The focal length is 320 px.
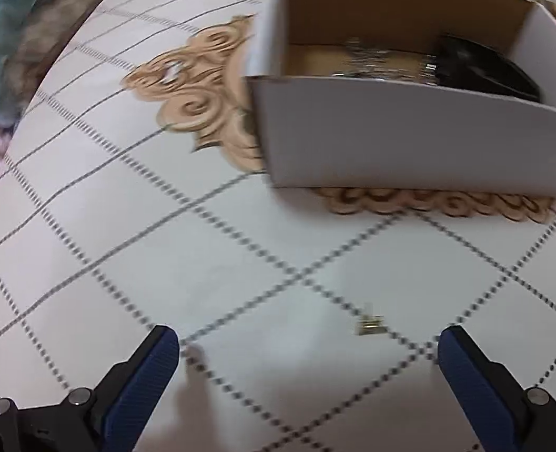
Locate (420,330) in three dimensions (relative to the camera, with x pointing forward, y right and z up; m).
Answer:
(0.124, 0.061, -0.045)

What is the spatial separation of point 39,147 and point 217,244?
16.6 cm

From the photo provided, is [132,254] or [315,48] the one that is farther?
[315,48]

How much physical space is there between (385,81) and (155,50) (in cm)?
20.1

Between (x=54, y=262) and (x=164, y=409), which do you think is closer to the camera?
(x=164, y=409)

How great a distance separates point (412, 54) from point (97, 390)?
24.8 cm

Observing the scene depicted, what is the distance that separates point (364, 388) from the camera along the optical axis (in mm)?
117

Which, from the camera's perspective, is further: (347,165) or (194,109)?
(194,109)

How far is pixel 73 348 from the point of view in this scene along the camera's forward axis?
0.423ft

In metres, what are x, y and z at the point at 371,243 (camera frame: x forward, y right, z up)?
(0.141, 0.042, -0.008)

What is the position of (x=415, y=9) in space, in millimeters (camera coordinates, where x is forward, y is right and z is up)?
(158, 84, 140)

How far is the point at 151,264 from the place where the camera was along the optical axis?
144 mm

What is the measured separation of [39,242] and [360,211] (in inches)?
7.12

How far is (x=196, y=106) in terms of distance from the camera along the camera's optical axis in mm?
181

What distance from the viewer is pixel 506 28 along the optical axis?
0.150 m

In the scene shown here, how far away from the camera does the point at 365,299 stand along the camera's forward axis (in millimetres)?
132

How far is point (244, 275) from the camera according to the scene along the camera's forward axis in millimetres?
139

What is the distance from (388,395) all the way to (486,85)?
16.8 centimetres

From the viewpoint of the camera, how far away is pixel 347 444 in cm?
10.8

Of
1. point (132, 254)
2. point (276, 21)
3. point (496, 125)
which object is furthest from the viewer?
point (132, 254)

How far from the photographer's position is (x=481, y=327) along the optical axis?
12.1cm

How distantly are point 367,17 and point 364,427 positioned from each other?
0.226 m

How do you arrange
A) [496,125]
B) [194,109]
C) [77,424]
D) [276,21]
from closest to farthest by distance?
[77,424]
[496,125]
[276,21]
[194,109]
